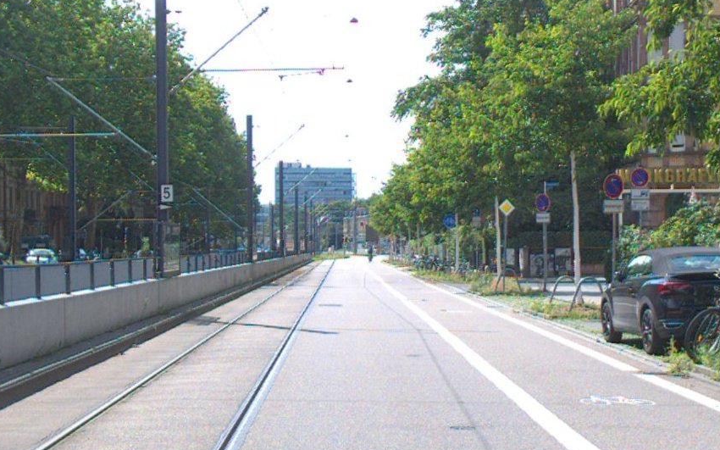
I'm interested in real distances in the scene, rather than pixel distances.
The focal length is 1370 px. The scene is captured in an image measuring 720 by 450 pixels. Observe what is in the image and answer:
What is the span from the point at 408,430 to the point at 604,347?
10.7 meters

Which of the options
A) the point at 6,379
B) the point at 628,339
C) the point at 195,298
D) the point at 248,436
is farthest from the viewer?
the point at 195,298

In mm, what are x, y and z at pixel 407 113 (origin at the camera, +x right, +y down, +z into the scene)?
(2709, -6005, 77125)

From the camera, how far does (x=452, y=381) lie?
1630 centimetres

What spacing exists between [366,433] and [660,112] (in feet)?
23.1

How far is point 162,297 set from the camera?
2959 centimetres

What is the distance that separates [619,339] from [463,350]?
3318 millimetres

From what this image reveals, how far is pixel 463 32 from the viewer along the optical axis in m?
73.5

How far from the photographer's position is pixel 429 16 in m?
76.6

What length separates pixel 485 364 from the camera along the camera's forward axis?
18656 mm

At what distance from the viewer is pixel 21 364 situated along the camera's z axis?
16664 mm

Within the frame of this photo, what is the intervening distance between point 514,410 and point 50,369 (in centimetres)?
592

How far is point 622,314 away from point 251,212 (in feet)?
132

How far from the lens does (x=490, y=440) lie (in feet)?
36.8

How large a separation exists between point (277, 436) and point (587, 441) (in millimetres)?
2561

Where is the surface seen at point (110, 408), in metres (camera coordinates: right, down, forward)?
(-2.49, 1.74, 13.63)

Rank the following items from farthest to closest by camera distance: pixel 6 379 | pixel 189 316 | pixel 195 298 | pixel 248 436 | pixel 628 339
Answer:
pixel 195 298
pixel 189 316
pixel 628 339
pixel 6 379
pixel 248 436

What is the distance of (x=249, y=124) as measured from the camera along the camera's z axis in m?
61.5

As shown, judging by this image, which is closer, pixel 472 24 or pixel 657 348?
pixel 657 348

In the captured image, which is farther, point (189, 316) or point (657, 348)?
point (189, 316)

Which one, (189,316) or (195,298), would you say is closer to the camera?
(189,316)

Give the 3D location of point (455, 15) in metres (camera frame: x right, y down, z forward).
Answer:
(5.22, -10.92, 75.22)

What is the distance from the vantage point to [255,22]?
31424mm
